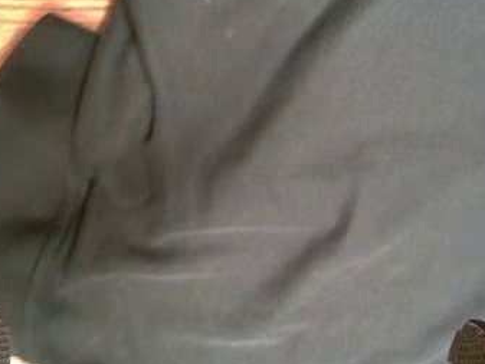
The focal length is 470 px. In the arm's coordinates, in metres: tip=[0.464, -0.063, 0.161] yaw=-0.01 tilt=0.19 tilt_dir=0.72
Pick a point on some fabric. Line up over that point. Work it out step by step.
Fabric: pixel (351, 154)
Spot straight below the gripper: (188, 134)
Error right in the picture ≈ 0.092 m
Error up in the picture ≈ -0.013 m
Picture right, in the arm's axes = (cos(yaw), sin(yaw)) = (cos(-0.01), sin(-0.01)) = (1.000, -0.010)
Picture up, in the arm's axes = (-sin(yaw), cos(yaw)) = (0.010, 1.000)
Move = error right · picture right + error up · picture up = 0.092 · (1.000, -0.010) + (-0.013) · (0.010, 1.000) = (0.092, -0.014) m
New position = tip + move = (0.464, -0.063) + (0.092, -0.014) = (0.556, -0.077) m
Distance to move = √(0.092² + (-0.014)²) = 0.093 m
Lined up before moving (within 0.02 m)? 0.093 ≥ 0.02, so no
